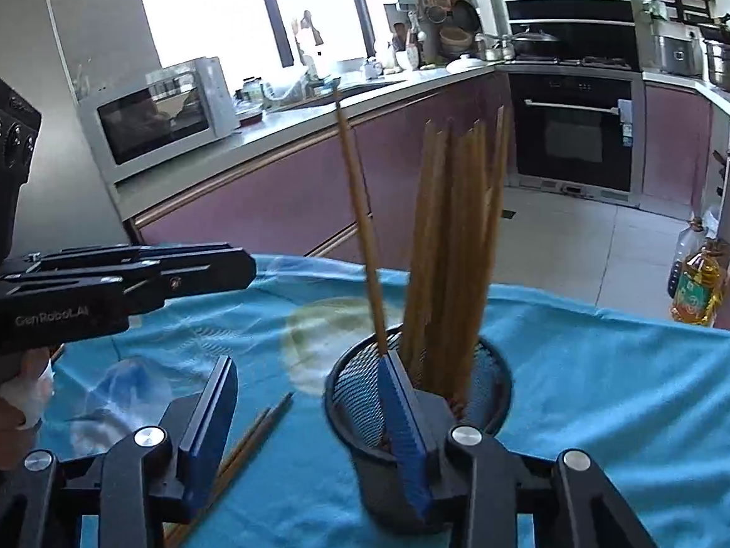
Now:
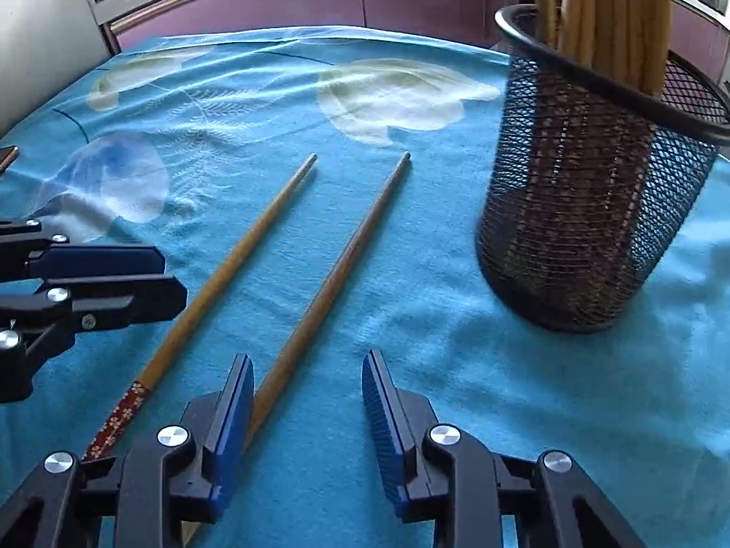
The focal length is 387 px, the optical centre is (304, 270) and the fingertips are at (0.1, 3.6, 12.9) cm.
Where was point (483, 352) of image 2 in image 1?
[348, 544]
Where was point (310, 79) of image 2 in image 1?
[280, 323]
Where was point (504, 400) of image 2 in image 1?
out of view
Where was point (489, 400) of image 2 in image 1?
out of view
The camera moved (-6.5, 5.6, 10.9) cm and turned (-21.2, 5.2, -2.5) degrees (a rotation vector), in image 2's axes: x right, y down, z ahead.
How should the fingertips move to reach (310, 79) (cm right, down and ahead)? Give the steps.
In image 1: (280, 323)
Lens distortion: too large to triangulate
Depth ≈ 27.5 cm
Right of the camera ≈ 0.5 cm
Down from the camera ≈ -14.9 cm
From the fingertips = (right, down, depth) - fingertips = (0.5, -14.9, 27.5) - (0.1, 3.6, 12.9) = (0.4, -18.5, 14.6) cm
If I closed now, would that point be between the fingertips? no
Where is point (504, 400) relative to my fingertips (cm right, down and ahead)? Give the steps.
In image 1: out of view, so can't triangulate
Depth ≈ 11.4 cm
Right of the camera ≈ 6.8 cm
Down from the camera ≈ 4.4 cm
From the fingertips = (right, down, depth) - fingertips = (6.8, 4.4, 11.4) - (0.1, 3.6, 12.9) = (6.7, 0.8, -1.5) cm
If I closed now, would that point be between the fingertips? no
